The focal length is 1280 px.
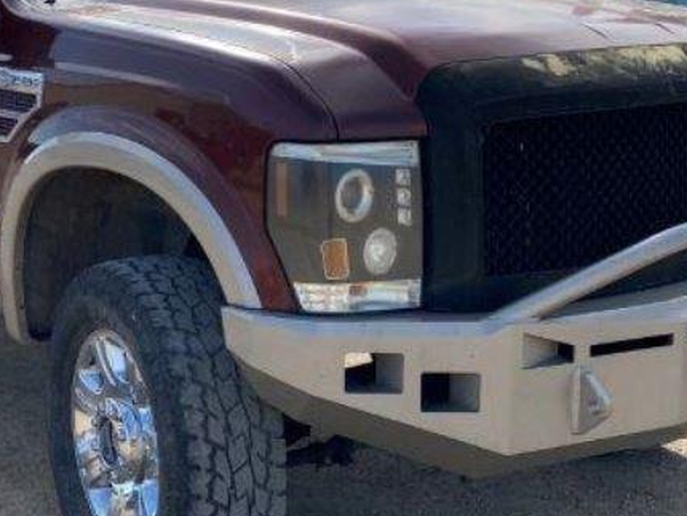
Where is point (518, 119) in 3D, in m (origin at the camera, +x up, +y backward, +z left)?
(0.29, -2.73, -0.37)

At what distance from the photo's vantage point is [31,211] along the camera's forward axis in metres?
3.41

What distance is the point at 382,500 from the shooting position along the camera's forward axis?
3.93m

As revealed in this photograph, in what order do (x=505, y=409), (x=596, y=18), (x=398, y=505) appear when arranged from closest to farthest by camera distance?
(x=505, y=409), (x=596, y=18), (x=398, y=505)

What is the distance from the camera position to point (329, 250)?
262 cm

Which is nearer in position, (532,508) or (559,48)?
(559,48)

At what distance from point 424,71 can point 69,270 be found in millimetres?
1362

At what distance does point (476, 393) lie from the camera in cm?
263

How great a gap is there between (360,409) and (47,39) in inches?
53.5

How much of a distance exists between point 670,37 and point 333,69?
0.99m

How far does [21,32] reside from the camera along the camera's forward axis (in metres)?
3.40

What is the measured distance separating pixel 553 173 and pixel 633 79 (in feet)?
1.07

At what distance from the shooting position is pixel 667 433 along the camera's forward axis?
117 inches

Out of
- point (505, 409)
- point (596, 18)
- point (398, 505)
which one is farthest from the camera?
point (398, 505)

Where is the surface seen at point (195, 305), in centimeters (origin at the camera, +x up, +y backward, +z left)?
(-11, -293, 34)

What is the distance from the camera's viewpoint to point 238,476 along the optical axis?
9.43 ft

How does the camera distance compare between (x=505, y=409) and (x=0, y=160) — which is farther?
(x=0, y=160)

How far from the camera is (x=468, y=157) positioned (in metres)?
2.67

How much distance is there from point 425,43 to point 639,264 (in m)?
0.65

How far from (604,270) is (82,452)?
1.43 meters

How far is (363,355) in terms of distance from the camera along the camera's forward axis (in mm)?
2667

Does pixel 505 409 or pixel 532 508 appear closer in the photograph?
pixel 505 409

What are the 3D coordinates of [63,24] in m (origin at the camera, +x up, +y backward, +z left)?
(0.61, -3.28, 0.73)
